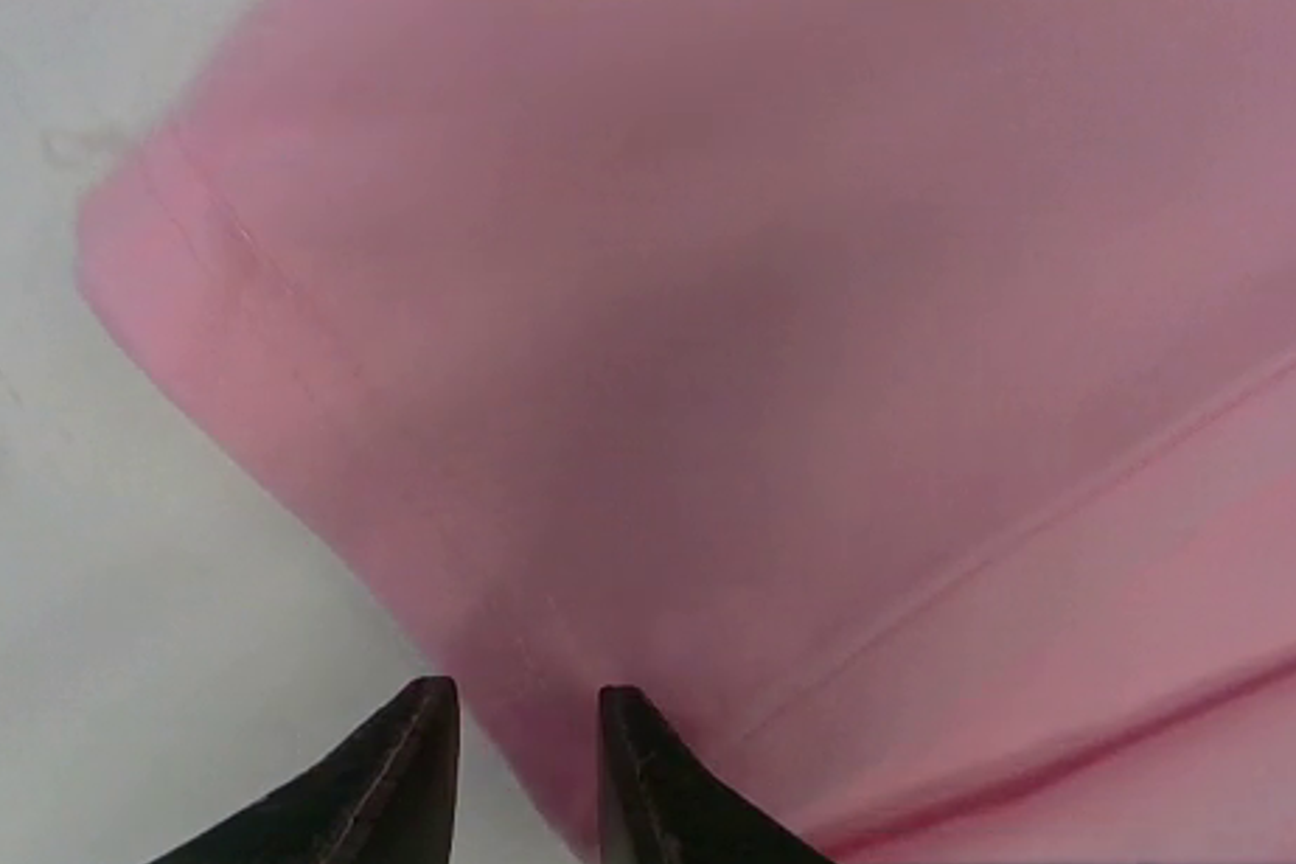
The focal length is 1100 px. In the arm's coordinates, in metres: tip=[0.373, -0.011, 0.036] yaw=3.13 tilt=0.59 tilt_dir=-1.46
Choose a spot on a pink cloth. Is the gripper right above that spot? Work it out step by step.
Pink cloth: pixel (893, 326)
Spot straight below the gripper: (537, 664)
Offset right in the picture ≈ 0.048 m
Offset up in the picture ≈ 0.050 m
Picture right, in the arm's axes = (cos(yaw), sin(yaw)) = (cos(3.13), sin(3.13)) = (-1.000, 0.012)
Picture up, in the arm's axes = (-sin(yaw), cos(yaw)) = (-0.012, -1.000)
Move = offset right × picture right + offset up × picture up = 0.048 × (-1.000, 0.012) + 0.050 × (-0.012, -1.000) = (-0.049, -0.049) m
Goal = tip + move = (0.373, -0.011) + (-0.049, -0.049) = (0.324, -0.060) m
Distance to move = √((-0.049)² + (-0.049)²) = 0.069 m
Lined up (within 0.02 m)? 0.069 ≥ 0.02, so no
